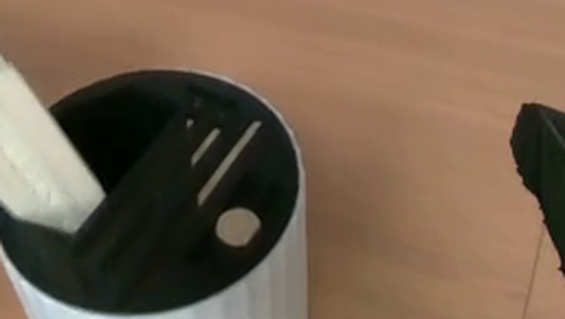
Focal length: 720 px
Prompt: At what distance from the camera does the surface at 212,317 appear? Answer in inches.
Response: Roughly 11.7 in.

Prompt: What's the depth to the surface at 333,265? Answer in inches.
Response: Roughly 20.5 in.

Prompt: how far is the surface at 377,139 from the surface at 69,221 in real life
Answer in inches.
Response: Roughly 13.1 in.

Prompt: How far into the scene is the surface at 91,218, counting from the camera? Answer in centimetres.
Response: Roughly 31.2 cm.

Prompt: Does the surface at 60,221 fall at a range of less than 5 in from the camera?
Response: No.

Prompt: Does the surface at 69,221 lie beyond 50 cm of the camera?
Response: No.

